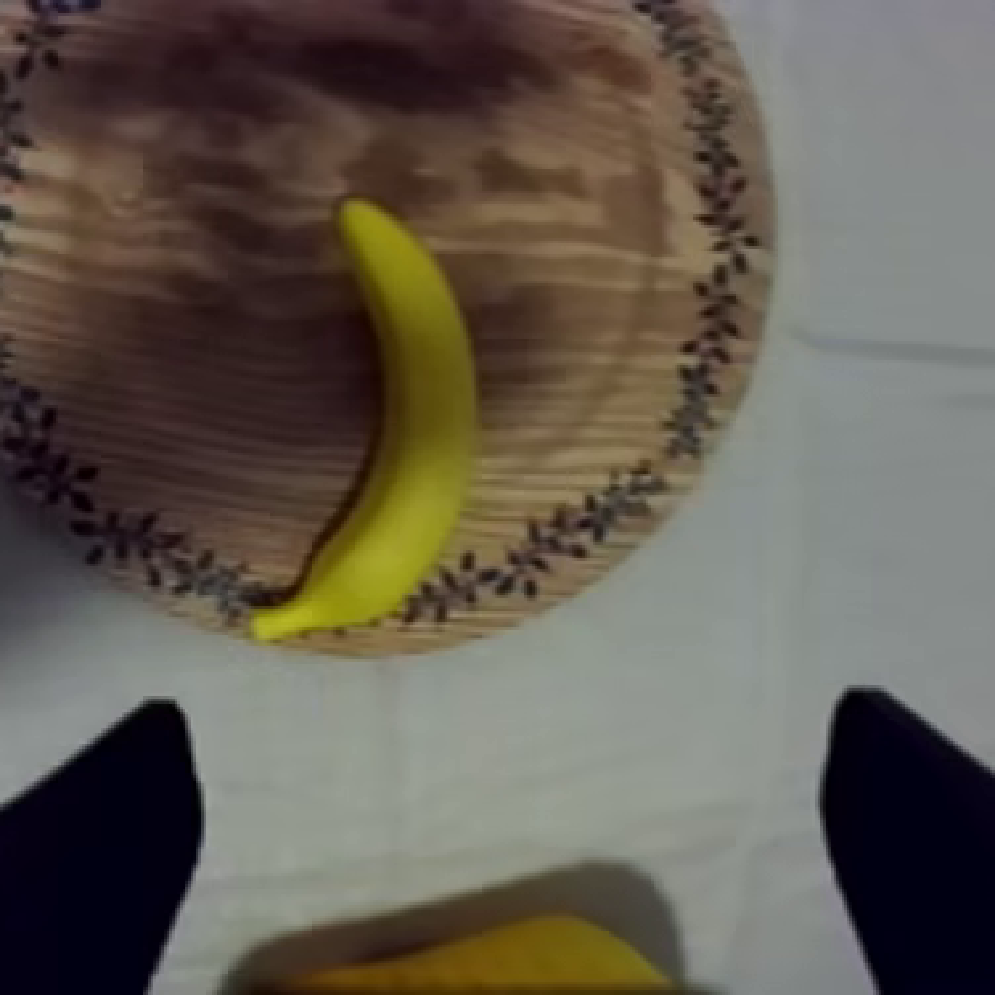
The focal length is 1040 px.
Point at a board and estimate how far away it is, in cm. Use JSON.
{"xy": [138, 236], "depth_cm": 31.0}
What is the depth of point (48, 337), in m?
0.30
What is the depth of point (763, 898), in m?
0.47
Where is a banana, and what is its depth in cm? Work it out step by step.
Location: (395, 424)
Edge pixels: (344, 629), (427, 249)
Size in the image = √((427 - 344)² + (629 - 249)²) = 389 px
Actual size ≈ 12.7 cm
Depth = focal length × actual size / size in the image = 1040 × 12.7 / 389 = 34.0 cm
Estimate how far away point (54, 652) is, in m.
0.33
